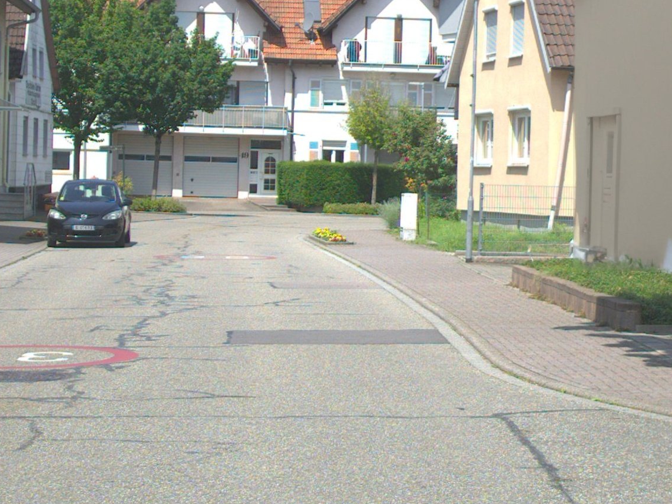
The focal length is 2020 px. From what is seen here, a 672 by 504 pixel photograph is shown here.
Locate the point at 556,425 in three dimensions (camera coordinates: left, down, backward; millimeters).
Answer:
(-1381, 1082, -12687)

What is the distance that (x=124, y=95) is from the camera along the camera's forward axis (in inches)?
2812

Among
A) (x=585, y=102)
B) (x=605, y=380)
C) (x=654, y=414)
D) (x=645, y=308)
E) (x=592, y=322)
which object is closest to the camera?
(x=654, y=414)

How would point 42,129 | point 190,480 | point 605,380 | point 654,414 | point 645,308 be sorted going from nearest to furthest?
point 190,480 < point 654,414 < point 605,380 < point 645,308 < point 42,129

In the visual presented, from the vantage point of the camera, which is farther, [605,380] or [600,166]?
[600,166]

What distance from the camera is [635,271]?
79.8ft

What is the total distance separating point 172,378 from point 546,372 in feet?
9.58

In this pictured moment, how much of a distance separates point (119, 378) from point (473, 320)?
6.61 meters

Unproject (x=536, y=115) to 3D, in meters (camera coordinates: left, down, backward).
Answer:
(-5.16, -3.49, -51.86)

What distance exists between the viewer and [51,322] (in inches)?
847

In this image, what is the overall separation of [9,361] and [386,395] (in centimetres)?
419

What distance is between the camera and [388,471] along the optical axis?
1070 cm

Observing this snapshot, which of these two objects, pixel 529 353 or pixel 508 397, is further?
pixel 529 353

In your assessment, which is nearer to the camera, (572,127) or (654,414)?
(654,414)

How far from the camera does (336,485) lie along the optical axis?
33.5ft

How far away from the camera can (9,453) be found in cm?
1139

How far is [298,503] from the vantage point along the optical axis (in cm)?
974

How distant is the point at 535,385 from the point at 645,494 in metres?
5.25

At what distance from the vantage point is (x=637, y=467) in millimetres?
10950

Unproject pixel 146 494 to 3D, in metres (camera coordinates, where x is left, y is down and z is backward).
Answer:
(0.93, 1.18, -9.91)

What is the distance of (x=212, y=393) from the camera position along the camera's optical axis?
1453 centimetres

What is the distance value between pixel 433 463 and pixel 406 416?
211 cm

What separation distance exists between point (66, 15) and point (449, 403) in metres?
55.9
